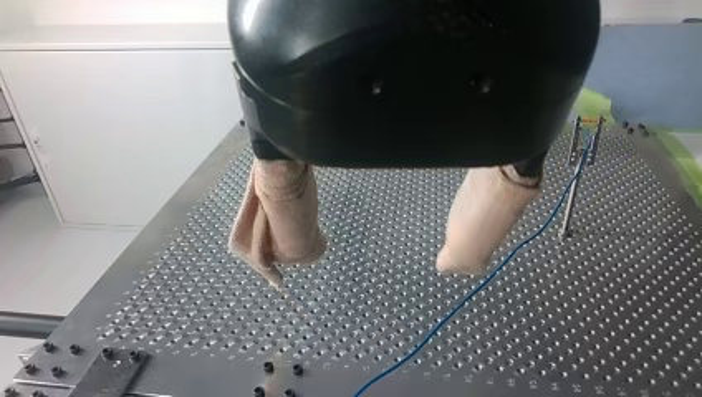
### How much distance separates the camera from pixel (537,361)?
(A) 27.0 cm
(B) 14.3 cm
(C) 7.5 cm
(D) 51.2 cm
(D)

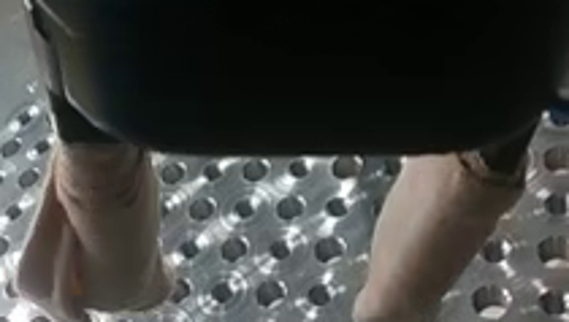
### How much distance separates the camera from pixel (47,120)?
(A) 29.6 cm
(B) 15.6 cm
(A)

